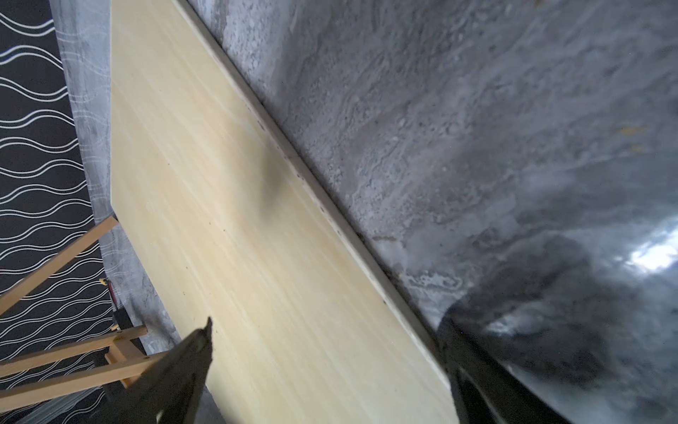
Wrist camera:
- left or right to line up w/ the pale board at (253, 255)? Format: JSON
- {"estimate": "left"}
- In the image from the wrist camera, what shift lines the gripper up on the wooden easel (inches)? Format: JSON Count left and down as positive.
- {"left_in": 9.6, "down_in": 7.8}
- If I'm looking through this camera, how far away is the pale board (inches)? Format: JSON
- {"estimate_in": 5.8}
